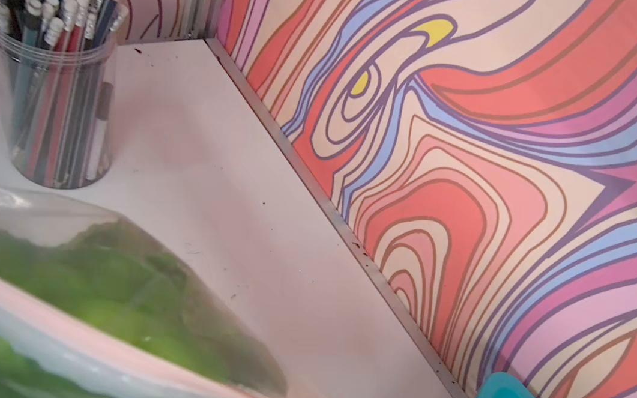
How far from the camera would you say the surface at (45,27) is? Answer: The camera is 28 centimeters from the surface at (45,27).
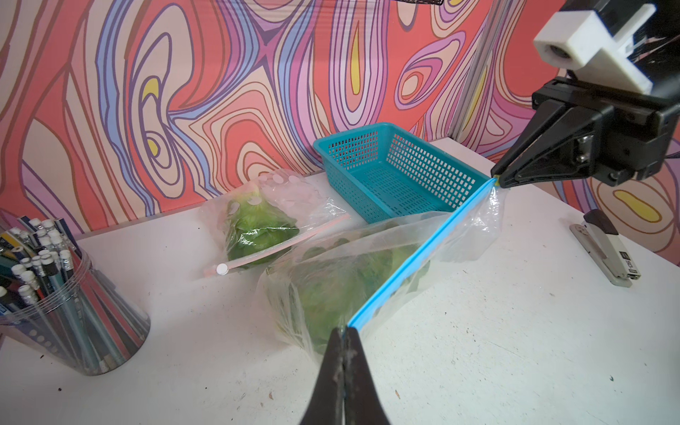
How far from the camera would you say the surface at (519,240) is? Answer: The camera is 52 centimeters from the surface at (519,240).
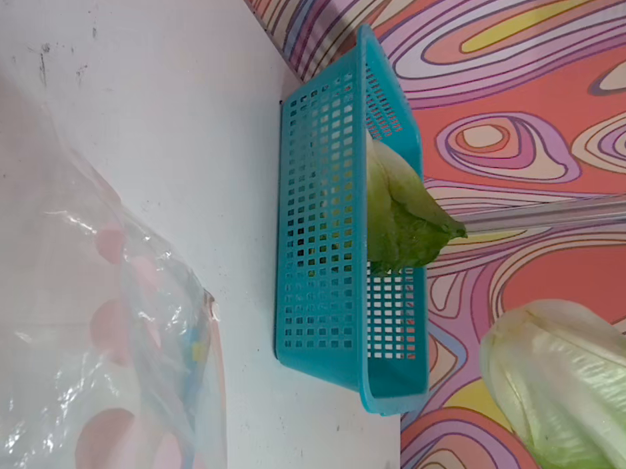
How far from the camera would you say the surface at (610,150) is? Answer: The camera is 79 centimeters from the surface at (610,150).
